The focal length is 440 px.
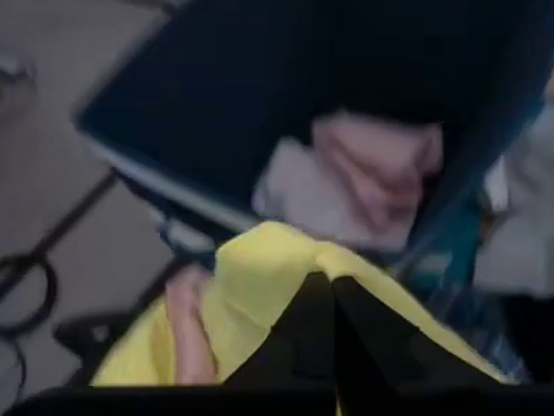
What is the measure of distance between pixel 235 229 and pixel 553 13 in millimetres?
325

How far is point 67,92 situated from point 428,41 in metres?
1.954

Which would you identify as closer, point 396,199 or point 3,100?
point 396,199

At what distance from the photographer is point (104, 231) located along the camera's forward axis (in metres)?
1.582

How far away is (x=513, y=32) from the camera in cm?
45.9

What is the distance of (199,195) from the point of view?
284 mm

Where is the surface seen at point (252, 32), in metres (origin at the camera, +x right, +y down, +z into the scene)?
(-0.026, -0.190, 0.486)

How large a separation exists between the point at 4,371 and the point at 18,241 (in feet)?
1.565

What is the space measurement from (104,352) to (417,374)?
48.6cm

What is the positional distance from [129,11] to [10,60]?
0.640 m

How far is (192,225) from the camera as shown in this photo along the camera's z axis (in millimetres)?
339

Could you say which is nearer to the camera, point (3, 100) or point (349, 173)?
point (349, 173)

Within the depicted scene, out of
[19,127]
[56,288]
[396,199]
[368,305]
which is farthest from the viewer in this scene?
[19,127]

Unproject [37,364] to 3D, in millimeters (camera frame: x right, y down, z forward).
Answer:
(-711, 467, 1324)

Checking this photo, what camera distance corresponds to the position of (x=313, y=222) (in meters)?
0.508

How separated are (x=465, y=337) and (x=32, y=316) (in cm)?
142.3

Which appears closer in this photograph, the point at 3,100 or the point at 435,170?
the point at 435,170

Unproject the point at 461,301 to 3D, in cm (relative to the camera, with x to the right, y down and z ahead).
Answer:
(18.7, 9.5, 43.6)

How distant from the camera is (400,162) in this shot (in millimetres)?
518

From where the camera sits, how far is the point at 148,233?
155.6cm

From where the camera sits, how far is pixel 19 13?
253.9 cm

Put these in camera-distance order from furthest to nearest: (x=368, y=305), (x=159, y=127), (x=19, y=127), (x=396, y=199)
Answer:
(x=19, y=127), (x=396, y=199), (x=159, y=127), (x=368, y=305)

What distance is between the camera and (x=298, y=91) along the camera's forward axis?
22.92 inches
